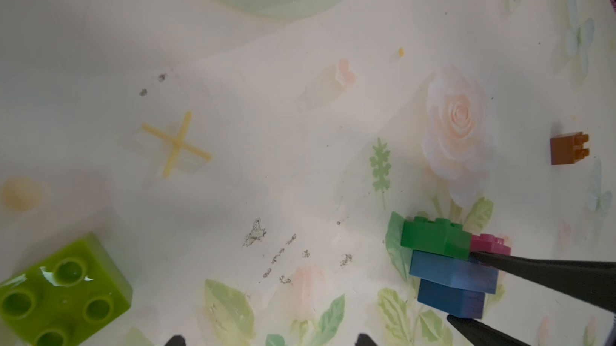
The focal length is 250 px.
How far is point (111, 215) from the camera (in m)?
0.113
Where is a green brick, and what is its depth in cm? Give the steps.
Pixel: (70, 293)
Endpoints: (37, 263), (89, 336)
Span in pixels = √((89 − 37)² + (336 − 263)²) = 90 px
Real span ≈ 3.1 cm
Depth = focal length × real span ÷ span in pixels = 250 × 3.1 ÷ 90 = 8.6 cm
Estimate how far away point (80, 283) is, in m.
0.092
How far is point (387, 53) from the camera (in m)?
0.188
